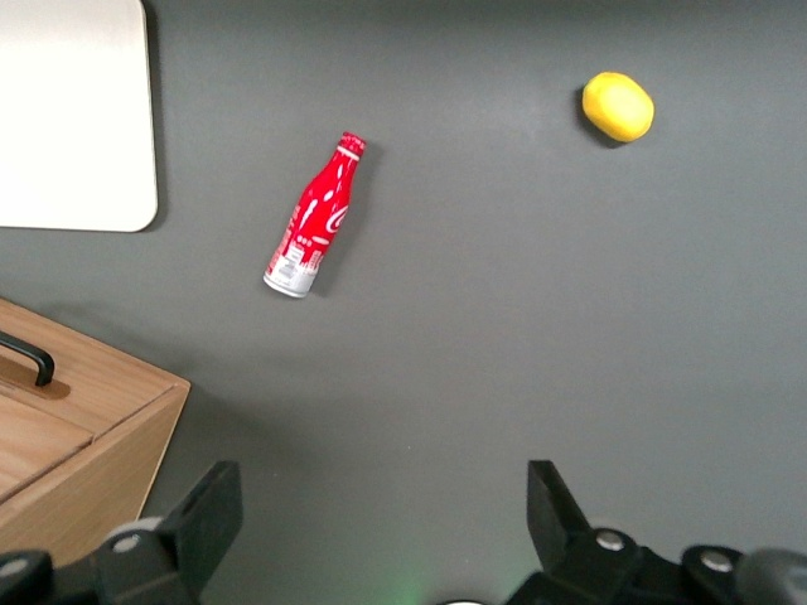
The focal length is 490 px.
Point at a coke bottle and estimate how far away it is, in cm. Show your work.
Location: (320, 211)
Edge pixels: (281, 292), (356, 136)
Apparent size = √((356 − 281)² + (292 − 136)²) = 173 px
Physical size ≈ 18.8 cm
Depth = focal length × physical size / apparent size = 490 × 18.8 / 173 = 53.2 cm
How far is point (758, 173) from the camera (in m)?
0.537
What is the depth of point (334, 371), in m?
0.600
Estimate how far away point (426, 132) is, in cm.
54.1
